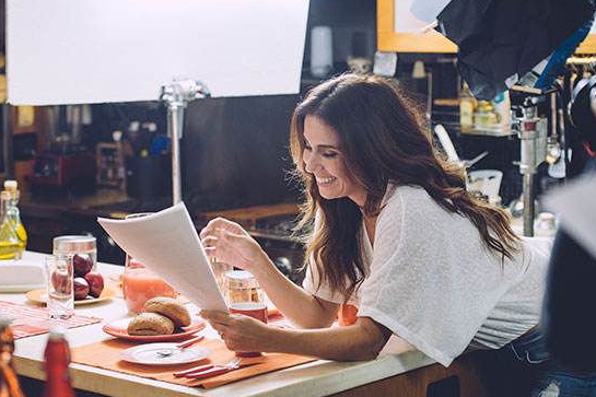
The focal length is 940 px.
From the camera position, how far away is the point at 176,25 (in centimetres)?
275

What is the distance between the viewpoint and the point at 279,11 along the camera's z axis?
3049mm

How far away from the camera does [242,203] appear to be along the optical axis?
467 cm

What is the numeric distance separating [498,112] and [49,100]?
2.13 m

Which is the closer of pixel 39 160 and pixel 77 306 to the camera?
pixel 77 306

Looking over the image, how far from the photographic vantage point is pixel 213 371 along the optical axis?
1.83m

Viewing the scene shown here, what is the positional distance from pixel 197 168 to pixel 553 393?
2.83 meters

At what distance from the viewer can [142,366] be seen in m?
1.91

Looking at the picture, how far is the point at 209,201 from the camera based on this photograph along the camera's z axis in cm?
463

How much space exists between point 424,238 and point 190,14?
120 cm

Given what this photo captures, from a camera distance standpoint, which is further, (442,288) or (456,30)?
(456,30)

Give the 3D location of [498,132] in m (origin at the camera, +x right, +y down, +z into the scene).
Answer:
(0.83, -0.27, 3.95)

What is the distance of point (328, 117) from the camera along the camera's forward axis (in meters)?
2.10

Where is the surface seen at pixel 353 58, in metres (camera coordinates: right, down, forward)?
(0.26, -0.66, 4.45)

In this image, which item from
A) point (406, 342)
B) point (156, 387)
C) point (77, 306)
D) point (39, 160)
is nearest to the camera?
point (156, 387)

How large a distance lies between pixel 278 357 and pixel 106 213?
8.80 feet

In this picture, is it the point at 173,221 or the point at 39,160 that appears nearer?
the point at 173,221

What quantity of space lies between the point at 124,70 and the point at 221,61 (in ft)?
1.17

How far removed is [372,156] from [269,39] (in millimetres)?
1085

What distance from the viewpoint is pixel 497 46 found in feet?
9.24

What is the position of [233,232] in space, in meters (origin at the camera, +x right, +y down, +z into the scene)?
(-0.16, 0.09, 2.37)

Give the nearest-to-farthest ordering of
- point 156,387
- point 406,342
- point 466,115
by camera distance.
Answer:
point 156,387, point 406,342, point 466,115

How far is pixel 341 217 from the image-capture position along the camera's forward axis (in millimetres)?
2331
